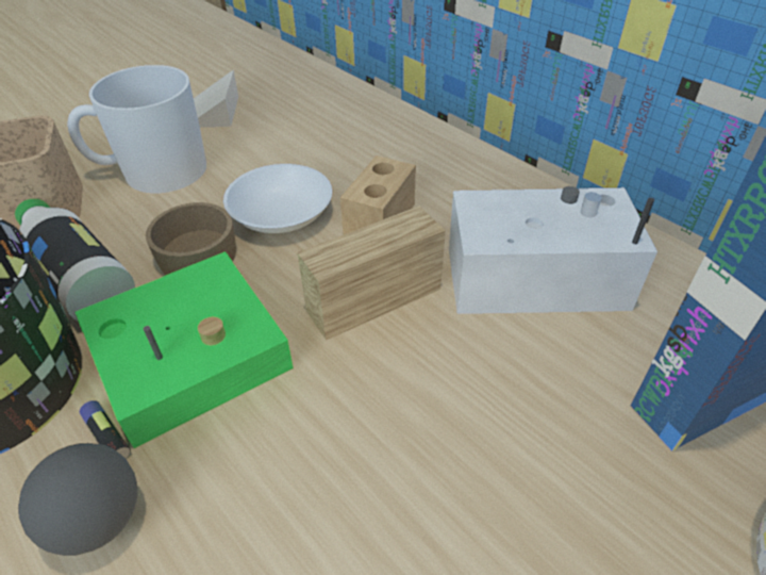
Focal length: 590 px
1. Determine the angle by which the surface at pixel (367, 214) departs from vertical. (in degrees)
0
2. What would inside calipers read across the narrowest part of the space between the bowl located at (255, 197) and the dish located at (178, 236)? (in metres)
0.003
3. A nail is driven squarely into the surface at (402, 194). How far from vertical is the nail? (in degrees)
89
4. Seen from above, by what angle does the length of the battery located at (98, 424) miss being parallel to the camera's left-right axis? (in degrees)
48
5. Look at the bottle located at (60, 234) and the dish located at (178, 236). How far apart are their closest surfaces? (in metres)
0.027
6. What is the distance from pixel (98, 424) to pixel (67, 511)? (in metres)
0.091
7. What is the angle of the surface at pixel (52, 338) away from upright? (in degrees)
2
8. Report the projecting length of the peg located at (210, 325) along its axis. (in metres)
0.011
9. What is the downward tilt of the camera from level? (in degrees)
45
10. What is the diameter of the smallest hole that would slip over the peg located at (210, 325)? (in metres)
0.017
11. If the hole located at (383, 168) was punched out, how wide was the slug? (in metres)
0.021
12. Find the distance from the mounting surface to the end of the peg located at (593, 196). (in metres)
0.016
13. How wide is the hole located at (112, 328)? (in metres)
0.020
